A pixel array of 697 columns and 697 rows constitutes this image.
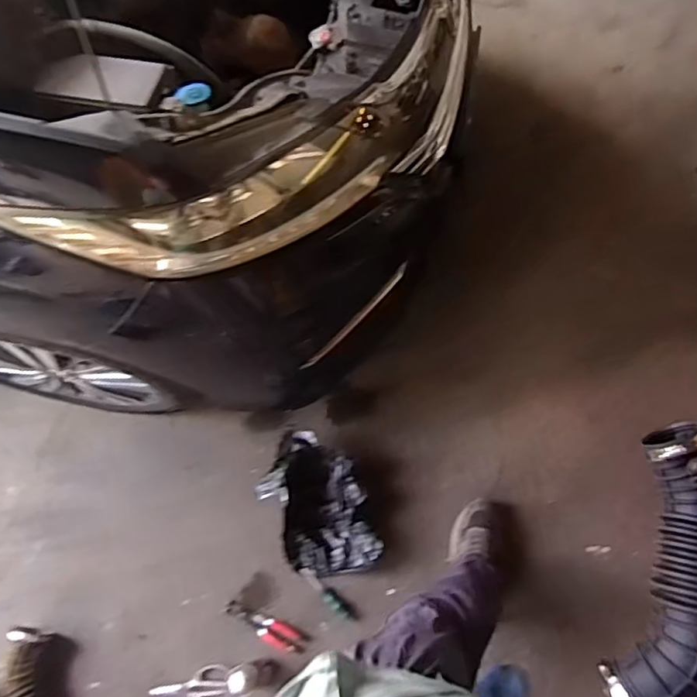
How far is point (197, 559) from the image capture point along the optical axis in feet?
5.21

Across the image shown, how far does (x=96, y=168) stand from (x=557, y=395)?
124.2 centimetres

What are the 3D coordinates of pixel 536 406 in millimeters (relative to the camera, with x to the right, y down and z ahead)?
(530, 164, 1561)

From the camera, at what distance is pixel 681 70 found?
6.043ft

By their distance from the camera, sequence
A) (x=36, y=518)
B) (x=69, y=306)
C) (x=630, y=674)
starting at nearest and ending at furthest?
1. (x=630, y=674)
2. (x=69, y=306)
3. (x=36, y=518)

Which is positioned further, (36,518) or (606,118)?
(606,118)

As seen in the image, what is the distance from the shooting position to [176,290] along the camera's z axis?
123.2 centimetres

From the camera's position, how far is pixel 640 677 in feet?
1.93

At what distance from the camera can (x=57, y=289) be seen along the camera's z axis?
1156 millimetres

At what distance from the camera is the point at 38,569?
1.61 m

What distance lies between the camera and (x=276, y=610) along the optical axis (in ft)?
4.87

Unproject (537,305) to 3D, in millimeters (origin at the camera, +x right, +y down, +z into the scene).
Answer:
(562, -128, 1632)

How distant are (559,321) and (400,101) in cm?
76.0

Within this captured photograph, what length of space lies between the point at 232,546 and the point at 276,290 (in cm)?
72.1

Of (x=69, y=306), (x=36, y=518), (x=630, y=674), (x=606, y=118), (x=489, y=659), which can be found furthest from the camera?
(x=606, y=118)

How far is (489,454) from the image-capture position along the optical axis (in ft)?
5.11

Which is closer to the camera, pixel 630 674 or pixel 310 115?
pixel 630 674

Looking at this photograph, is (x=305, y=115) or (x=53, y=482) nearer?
(x=305, y=115)

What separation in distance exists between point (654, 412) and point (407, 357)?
2.455 feet

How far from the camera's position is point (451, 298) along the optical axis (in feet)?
5.33

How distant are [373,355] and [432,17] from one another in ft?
2.76

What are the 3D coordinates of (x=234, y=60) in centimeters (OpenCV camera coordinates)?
(-24.1, -62.1, 122.6)

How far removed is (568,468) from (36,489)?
4.697ft
